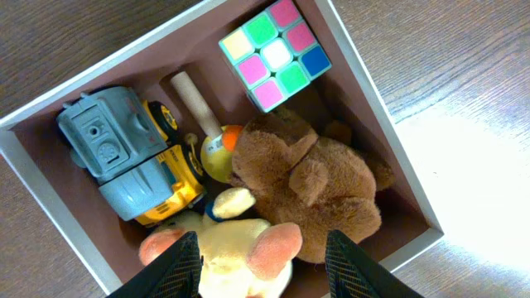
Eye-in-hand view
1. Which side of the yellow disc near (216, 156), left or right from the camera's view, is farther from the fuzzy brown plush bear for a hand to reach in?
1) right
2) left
2)
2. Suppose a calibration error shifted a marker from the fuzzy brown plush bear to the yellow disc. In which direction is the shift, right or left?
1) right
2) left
2)
